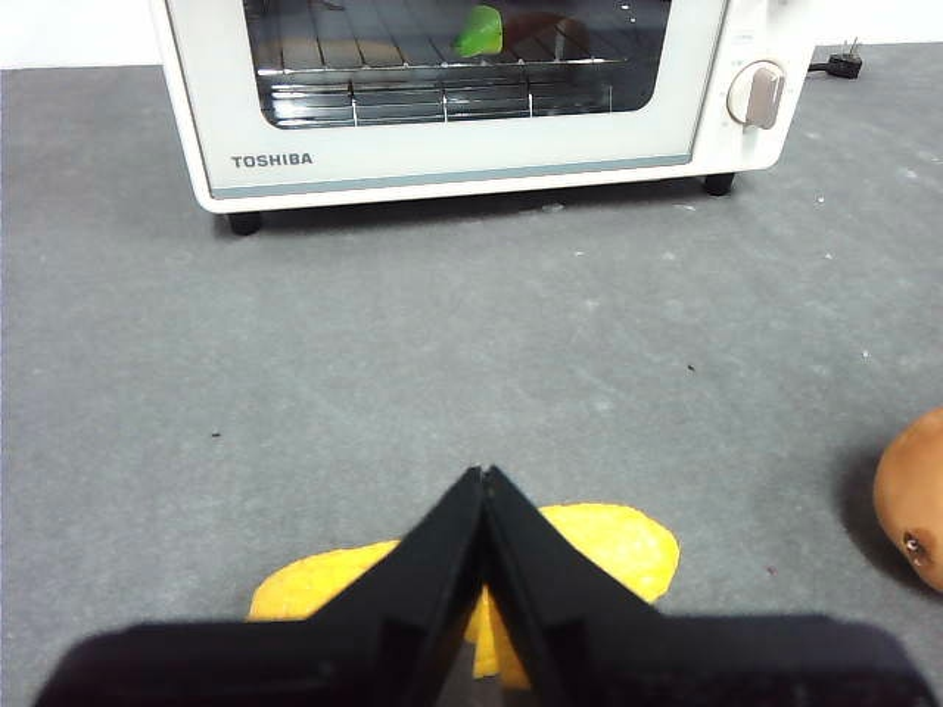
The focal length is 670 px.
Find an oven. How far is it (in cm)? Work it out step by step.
Location: (604, 114)
Endpoints: (174, 106), (794, 106)
Size in the image = 794 − 174 = 620 px
Actual size ≈ 35.3 cm
Depth = focal length × actual size / size in the image = 670 × 35.3 / 620 = 38.1 cm
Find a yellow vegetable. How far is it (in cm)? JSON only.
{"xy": [616, 536], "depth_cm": 20.4}
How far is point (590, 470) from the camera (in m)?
0.27
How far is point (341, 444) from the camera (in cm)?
27.9
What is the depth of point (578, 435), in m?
0.29
